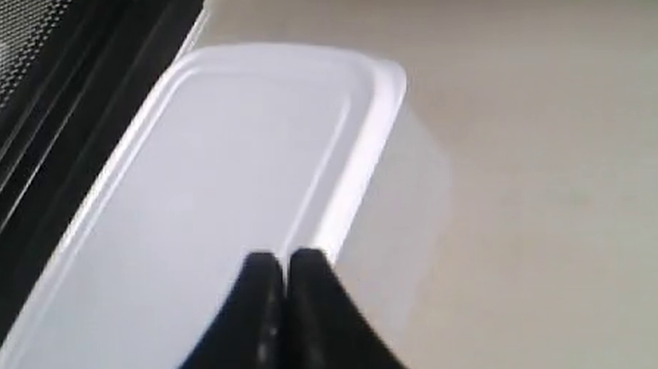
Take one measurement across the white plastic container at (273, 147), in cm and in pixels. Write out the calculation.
Real size ~ 17.8 cm
Edges: (22, 310), (429, 137)
Size in the image = sqrt((429 - 22)**2 + (310 - 137)**2) = 442 px
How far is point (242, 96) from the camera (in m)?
0.29
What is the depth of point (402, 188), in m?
0.26
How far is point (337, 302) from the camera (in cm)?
9.7
